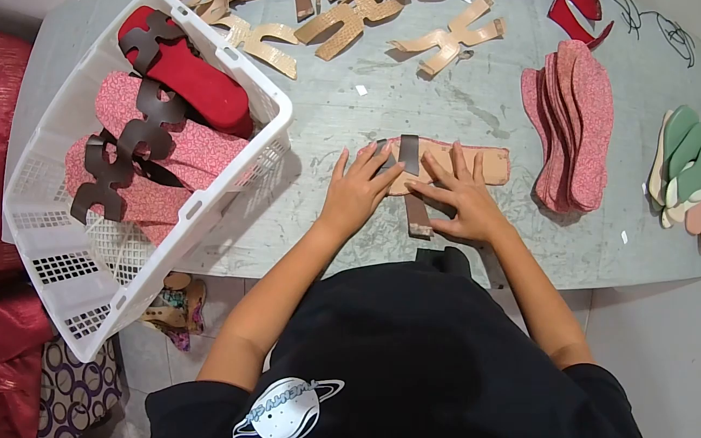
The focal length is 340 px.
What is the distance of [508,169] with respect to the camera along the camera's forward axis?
0.482 metres

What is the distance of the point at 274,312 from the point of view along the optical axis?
0.365m

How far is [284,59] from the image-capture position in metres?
0.493

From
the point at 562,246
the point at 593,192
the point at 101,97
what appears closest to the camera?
the point at 101,97

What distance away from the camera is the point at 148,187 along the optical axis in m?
0.412

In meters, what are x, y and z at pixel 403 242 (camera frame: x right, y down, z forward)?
(0.078, 0.035, 0.492)

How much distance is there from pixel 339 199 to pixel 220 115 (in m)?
0.191

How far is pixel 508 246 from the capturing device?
41.3 cm

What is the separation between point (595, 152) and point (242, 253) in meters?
0.557

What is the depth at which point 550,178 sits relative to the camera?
44.9 cm

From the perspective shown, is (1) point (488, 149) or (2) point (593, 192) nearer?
(2) point (593, 192)

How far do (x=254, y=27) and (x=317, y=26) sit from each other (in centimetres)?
12.0

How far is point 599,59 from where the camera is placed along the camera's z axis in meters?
0.485

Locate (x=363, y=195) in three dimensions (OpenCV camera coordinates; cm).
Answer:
(1.7, -3.1, 44.4)

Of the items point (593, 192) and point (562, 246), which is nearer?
point (593, 192)

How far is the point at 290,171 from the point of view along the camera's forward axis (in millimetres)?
500

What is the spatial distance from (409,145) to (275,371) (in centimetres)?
36.6

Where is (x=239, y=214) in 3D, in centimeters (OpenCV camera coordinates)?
(-17.3, -0.8, 50.1)

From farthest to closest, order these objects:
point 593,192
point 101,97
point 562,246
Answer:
point 562,246, point 593,192, point 101,97

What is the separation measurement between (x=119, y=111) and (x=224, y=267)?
283 millimetres

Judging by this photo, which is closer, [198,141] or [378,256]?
[198,141]

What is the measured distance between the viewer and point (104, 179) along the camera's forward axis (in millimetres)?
350

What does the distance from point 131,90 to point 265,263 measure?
0.319 m
